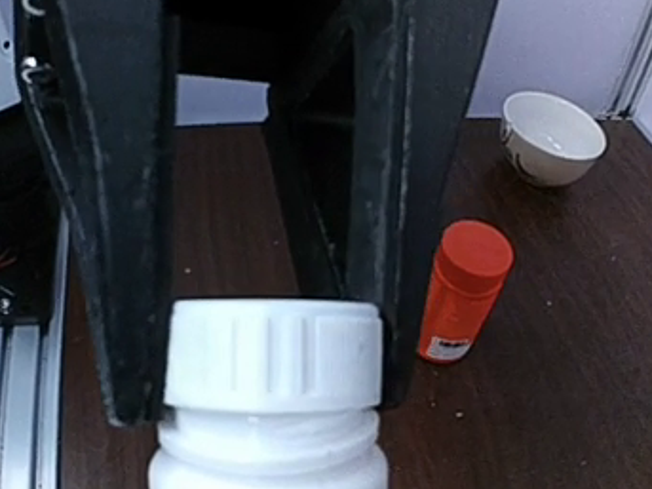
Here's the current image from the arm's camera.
The vector from the white bottle at (267,467) to the cap at (259,356) has a length of 1.3 centimeters.
Side to side, the width of the cap at (259,356) is about 1.3 centimeters.
From the lens, the white bowl at (542,122) is about 66.3 centimeters away.
Along the camera's viewing axis, the cap at (259,356) is 7.0 centimeters out.
Lengthwise, the cap at (259,356) comes in at around 2.5 centimeters.
